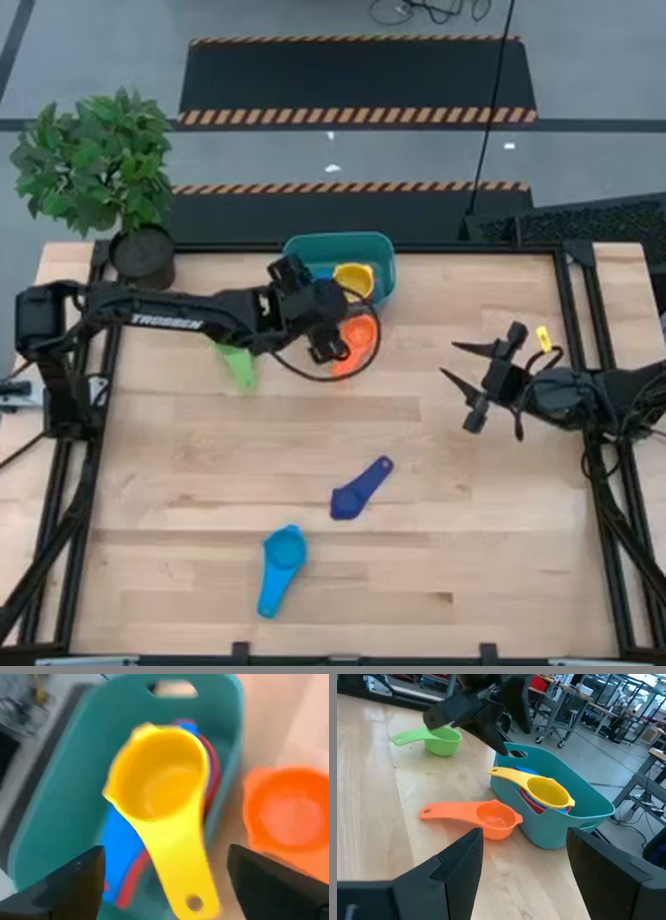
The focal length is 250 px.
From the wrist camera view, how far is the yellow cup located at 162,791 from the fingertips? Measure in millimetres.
99

